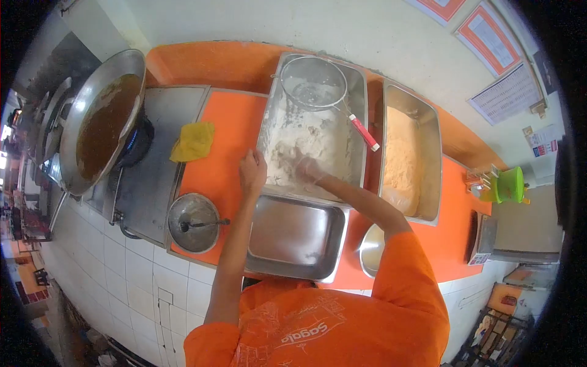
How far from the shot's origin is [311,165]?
1.859ft

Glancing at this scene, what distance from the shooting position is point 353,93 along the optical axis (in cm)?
63.6

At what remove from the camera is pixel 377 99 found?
66.3cm

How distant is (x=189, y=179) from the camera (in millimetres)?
632

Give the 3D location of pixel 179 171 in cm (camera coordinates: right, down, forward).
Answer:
(-38.6, -4.2, 63.5)

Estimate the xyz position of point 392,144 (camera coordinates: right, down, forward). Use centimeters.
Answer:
(46.7, -15.9, 68.4)

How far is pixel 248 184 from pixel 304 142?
298mm

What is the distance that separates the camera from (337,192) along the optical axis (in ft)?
1.582

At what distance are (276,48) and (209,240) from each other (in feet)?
2.472

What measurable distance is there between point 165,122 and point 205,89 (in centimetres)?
22.4

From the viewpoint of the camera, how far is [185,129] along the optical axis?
631mm

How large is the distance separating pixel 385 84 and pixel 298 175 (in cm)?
50.1

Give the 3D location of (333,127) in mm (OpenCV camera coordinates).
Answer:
(205, -215, 696)

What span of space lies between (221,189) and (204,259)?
262 millimetres

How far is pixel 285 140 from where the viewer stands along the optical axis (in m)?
0.663

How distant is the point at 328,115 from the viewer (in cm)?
69.6

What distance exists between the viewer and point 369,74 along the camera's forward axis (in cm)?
62.0

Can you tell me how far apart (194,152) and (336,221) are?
564 millimetres
